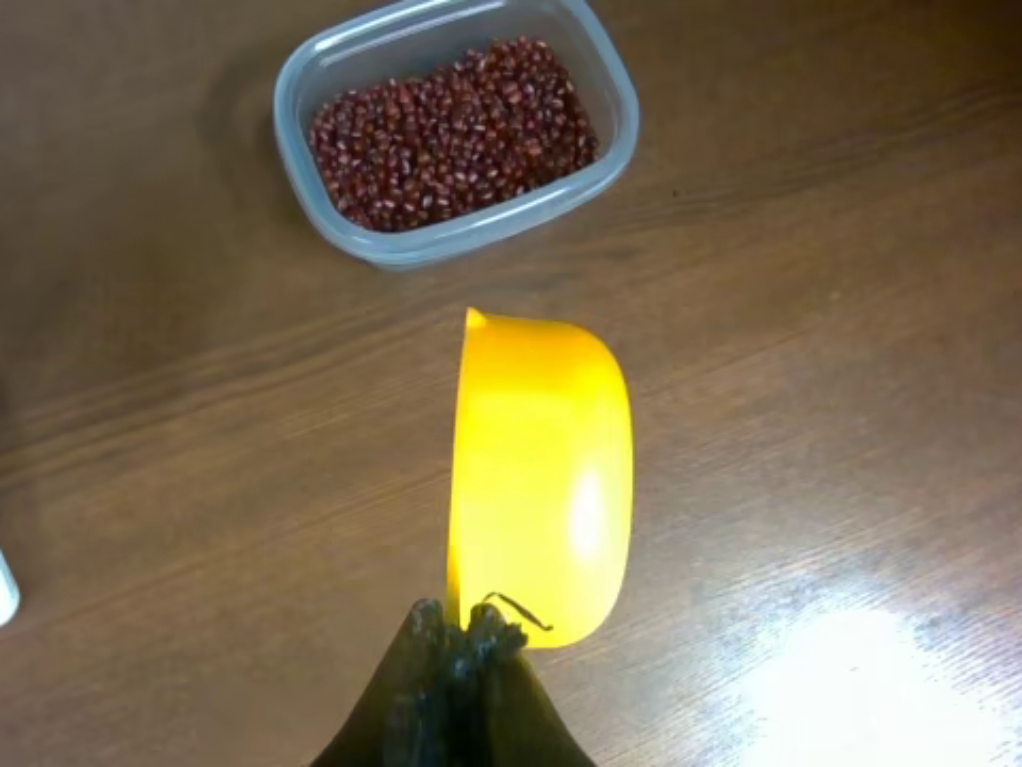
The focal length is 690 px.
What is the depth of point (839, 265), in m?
0.39
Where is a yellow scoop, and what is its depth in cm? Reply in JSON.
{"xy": [541, 499], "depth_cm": 9.6}
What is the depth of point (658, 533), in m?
0.35
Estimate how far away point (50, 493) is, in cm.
33.8
